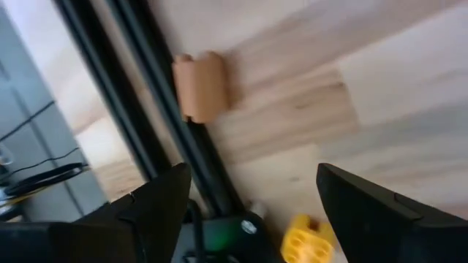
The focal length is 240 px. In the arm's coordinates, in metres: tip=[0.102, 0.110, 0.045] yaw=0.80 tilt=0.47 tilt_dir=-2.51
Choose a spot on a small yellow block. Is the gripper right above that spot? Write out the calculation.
Small yellow block: at (308, 242)
Spot straight below the gripper: (290, 139)
Gap right in the picture ≈ 0.020 m
Gap up in the picture ≈ -0.065 m
Picture right, in the arm's axes = (cos(yaw), sin(yaw)) = (cos(0.80), sin(0.80)) = (0.697, 0.717)
Picture up, in the arm's axes = (-sin(yaw), cos(yaw)) = (-0.717, 0.697)
Move = gap right × picture right + gap up × picture up = 0.020 × (0.697, 0.717) + (-0.065) × (-0.717, 0.697) = (0.061, -0.031) m
New position = tip + move = (0.102, 0.110) + (0.061, -0.031) = (0.163, 0.079) m
Length of the move = √(0.061² + (-0.031)²) = 0.068 m
Lined up (within 0.02 m)? 0.068 ≥ 0.02, so no
